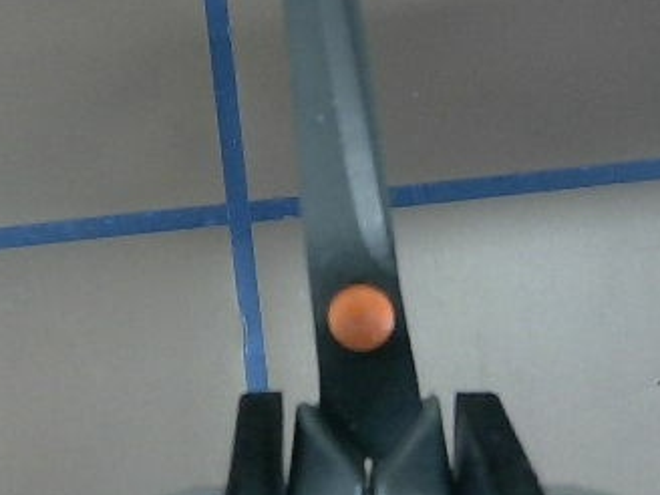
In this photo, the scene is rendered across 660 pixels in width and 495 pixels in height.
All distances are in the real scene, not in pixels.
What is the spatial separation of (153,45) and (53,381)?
0.523 feet

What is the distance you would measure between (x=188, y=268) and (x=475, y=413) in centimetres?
28.5

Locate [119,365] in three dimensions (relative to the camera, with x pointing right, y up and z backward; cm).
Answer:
(-9.6, -5.4, -42.8)

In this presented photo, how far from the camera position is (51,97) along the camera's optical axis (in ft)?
1.326

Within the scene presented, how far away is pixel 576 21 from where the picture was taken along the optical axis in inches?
16.73

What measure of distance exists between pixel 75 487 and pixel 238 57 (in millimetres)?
212

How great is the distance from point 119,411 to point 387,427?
30.6 cm

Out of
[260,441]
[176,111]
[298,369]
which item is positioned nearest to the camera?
[260,441]

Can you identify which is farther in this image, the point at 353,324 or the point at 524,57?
the point at 524,57

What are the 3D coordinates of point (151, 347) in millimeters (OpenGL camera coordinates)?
(-82, -46, -428)

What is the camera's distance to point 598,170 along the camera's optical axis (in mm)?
438

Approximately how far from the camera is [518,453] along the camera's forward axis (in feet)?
0.461

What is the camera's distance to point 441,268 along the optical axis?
0.438 metres

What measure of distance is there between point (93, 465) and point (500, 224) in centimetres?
21.9

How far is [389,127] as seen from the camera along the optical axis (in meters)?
0.423

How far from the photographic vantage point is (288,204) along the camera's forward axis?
1.393 ft

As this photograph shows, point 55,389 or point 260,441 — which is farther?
point 55,389

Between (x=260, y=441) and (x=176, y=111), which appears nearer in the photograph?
(x=260, y=441)

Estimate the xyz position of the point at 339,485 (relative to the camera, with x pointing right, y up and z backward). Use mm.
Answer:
(1, -37, -148)

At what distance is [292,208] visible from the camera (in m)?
0.425

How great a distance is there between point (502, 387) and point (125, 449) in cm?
17.9

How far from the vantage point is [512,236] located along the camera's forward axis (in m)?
0.439

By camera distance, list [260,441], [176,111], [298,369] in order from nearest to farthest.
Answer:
[260,441] → [176,111] → [298,369]
